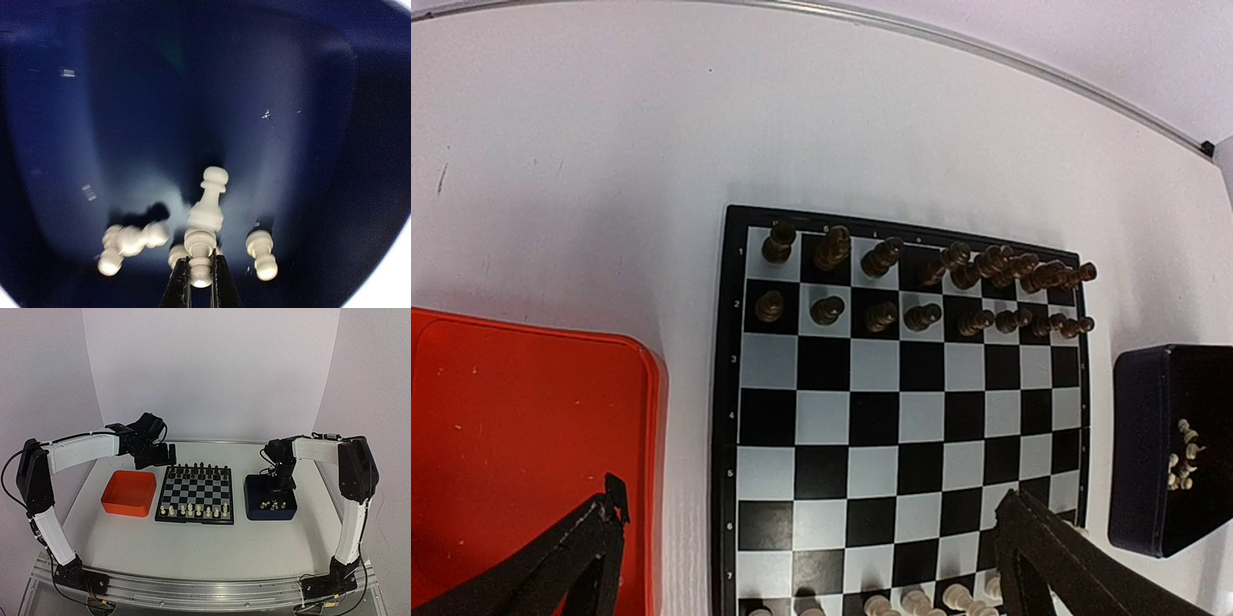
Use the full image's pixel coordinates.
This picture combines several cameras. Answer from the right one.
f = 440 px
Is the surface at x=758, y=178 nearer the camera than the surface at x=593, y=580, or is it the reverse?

surface at x=593, y=580

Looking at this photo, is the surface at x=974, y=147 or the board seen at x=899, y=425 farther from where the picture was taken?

surface at x=974, y=147

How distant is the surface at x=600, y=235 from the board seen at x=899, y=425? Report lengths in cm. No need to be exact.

22

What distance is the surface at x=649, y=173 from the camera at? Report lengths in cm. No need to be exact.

27

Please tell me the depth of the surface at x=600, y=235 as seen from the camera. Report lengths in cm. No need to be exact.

26

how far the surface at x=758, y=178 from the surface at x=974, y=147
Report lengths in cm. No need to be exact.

18

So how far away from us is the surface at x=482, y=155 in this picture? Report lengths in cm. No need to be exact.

25

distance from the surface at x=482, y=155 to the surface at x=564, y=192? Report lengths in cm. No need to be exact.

8

